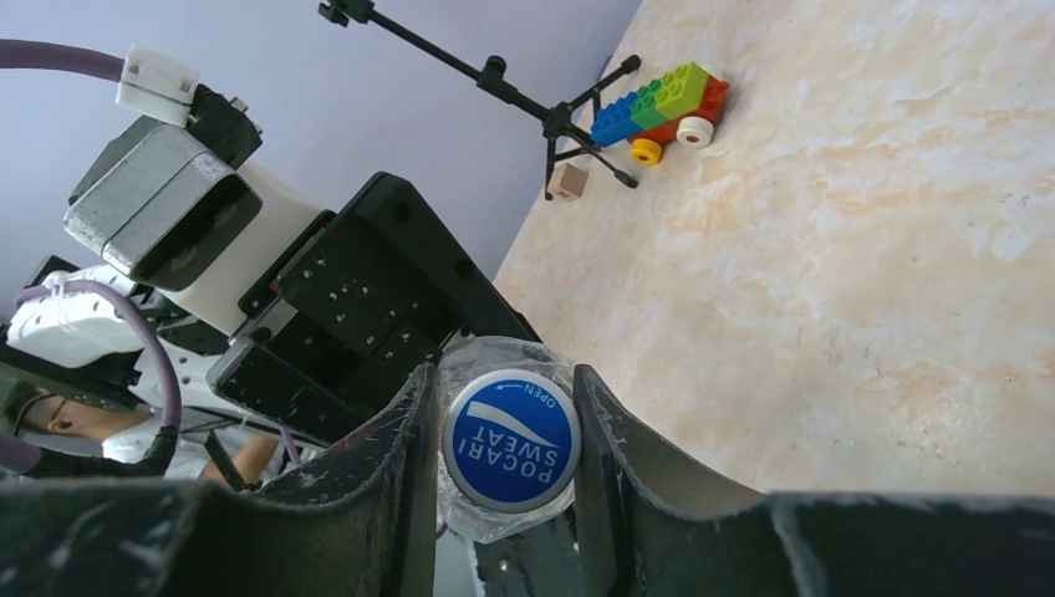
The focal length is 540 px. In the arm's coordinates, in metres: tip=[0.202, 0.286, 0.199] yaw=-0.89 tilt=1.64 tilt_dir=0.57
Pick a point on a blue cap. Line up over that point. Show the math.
Blue cap: at (510, 423)
Going straight down, the gripper lands at: (894, 538)
Offset right in the image ≈ 0.020 m, after correcting for the viewing angle (in raw pixels, the point is left of the landing spot)
Offset up in the image ≈ -0.033 m, after correcting for the viewing angle (in raw pixels, the point is above the landing spot)
Image right, in the arm's axes = (cos(yaw), sin(yaw)) = (cos(-0.89), sin(-0.89)) = (0.629, -0.777)
Image up, in the arm's axes = (-sin(yaw), cos(yaw)) = (0.777, 0.629)
Move = offset right * image right + offset up * image up = 0.020 * (0.629, -0.777) + (-0.033) * (0.777, 0.629) = (-0.013, -0.036) m
Target = tip + move = (0.202, 0.286) + (-0.013, -0.036) = (0.189, 0.250) m
Length of the move = sqrt((-0.013)^2 + (-0.036)^2) = 0.038 m
Lined up already (within 0.02 m)? 0.038 >= 0.02, so no
